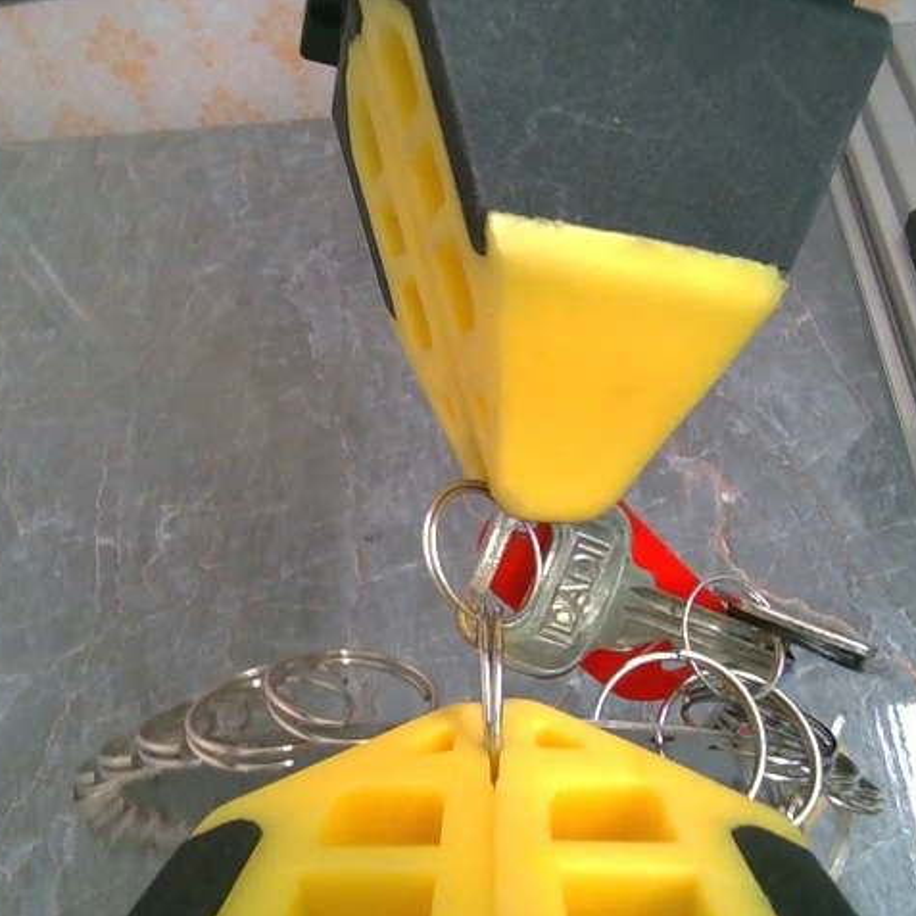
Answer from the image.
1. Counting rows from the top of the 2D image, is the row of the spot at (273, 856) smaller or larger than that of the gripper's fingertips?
The row number is larger for the spot at (273, 856).
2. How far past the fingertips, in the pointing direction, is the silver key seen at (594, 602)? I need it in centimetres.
About 1.7 centimetres along the axis.
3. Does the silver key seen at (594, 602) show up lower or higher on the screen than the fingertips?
In the image, the silver key seen at (594, 602) appears higher than the fingertips.
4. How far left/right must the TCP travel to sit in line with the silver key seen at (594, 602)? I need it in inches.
Probably 0.5 inches right.
